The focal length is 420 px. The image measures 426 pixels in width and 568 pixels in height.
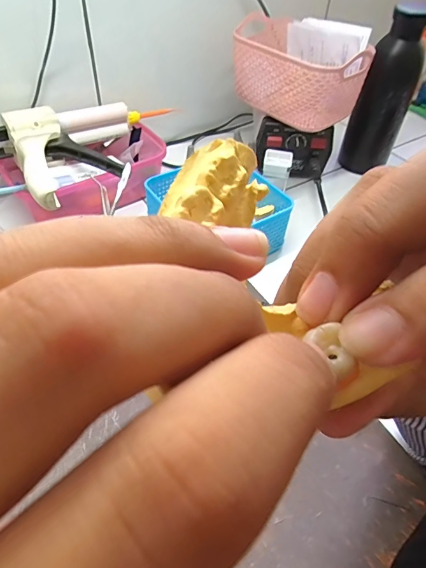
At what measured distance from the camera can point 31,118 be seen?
1.530 ft

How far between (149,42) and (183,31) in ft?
0.206

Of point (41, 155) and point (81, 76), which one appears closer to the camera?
point (41, 155)

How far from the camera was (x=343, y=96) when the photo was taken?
51.4cm

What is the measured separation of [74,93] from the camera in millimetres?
513

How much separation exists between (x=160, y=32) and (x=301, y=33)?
231 mm

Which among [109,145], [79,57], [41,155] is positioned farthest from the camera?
[109,145]

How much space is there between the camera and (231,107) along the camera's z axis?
0.680 metres

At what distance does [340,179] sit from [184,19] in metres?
0.330

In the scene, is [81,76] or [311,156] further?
[311,156]

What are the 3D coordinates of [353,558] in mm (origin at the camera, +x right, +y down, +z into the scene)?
(99, 193, 292)

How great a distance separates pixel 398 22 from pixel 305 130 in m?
0.157

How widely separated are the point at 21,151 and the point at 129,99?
1.097 feet

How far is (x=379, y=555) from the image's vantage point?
294 millimetres

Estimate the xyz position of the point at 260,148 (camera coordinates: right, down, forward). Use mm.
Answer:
(65, -183, 561)

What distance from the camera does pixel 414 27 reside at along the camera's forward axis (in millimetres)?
488

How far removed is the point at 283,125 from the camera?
0.544 metres

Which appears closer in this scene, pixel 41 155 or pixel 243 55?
pixel 41 155

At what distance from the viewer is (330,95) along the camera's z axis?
48.2 centimetres

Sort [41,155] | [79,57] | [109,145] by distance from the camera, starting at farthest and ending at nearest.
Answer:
[109,145]
[79,57]
[41,155]

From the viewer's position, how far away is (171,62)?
0.664 m

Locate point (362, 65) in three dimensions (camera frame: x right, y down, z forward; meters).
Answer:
(0.181, -0.265, 0.504)

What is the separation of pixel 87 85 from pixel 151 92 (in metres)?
0.213
